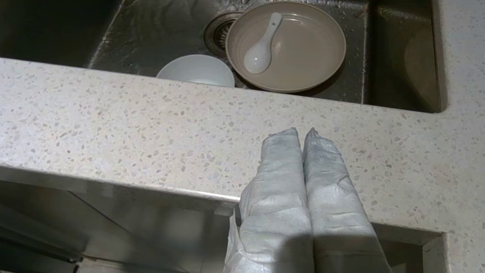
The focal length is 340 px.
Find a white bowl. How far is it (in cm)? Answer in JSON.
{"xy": [194, 68], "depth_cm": 54.8}
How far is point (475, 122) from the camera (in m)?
0.29
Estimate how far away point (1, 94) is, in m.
0.30
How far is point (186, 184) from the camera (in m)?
0.26
